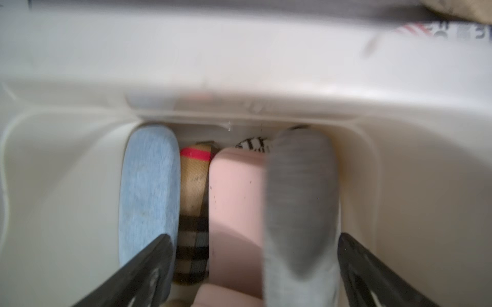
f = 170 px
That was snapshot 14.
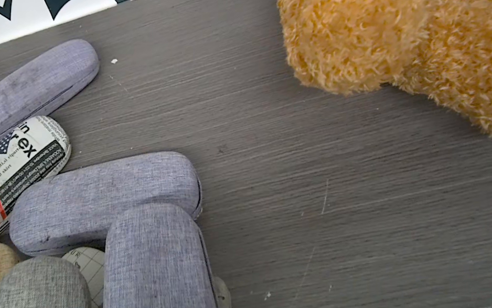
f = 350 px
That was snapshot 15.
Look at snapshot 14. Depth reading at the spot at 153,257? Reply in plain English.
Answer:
From where the picture was taken, the spot at 153,257 is about 8.1 centimetres away.
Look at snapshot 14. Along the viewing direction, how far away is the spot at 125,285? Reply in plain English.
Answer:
The depth of the spot at 125,285 is 6.4 centimetres.
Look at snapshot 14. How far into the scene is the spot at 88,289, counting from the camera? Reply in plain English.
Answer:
The spot at 88,289 lies at roughly 18.5 centimetres from the camera.
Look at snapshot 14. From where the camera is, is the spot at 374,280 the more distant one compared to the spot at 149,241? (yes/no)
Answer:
No.
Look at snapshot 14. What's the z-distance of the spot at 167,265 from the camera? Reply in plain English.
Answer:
The image puts the spot at 167,265 at a depth of 9.3 centimetres.
